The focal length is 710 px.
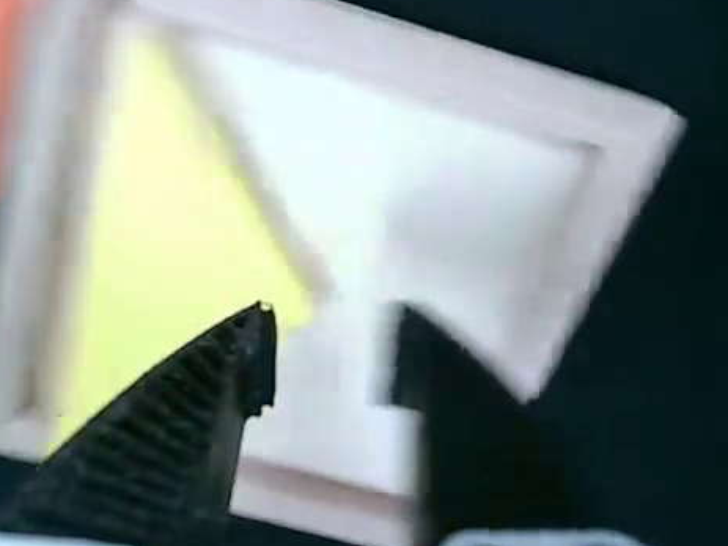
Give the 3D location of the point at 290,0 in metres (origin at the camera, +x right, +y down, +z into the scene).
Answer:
(-0.014, -0.050, 0.128)

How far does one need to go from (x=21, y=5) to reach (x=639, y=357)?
5.84 inches

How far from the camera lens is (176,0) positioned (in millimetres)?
129

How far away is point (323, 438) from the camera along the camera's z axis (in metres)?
0.17

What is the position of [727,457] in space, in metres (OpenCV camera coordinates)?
(0.087, 0.044, 0.180)

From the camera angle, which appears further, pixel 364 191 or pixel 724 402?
pixel 724 402

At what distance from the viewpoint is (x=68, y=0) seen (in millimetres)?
128

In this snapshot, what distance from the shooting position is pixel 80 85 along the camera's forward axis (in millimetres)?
135

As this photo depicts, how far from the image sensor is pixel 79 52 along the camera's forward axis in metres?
0.13

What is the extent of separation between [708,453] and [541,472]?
0.346 feet

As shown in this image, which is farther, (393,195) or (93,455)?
(393,195)

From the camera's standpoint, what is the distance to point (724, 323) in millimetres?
162

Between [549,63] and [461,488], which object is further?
[549,63]

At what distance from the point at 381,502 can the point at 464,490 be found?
0.312ft

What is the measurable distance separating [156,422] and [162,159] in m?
0.06

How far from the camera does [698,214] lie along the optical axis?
0.15 m

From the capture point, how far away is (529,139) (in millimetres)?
140

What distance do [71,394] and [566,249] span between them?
11.8 centimetres

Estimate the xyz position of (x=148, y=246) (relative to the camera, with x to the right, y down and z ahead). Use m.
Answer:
(-0.046, -0.006, 0.151)

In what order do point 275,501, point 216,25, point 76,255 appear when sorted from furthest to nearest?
point 275,501, point 76,255, point 216,25

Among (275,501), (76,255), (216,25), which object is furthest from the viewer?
(275,501)

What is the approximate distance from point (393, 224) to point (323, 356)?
0.119ft

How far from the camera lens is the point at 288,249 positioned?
0.15 m
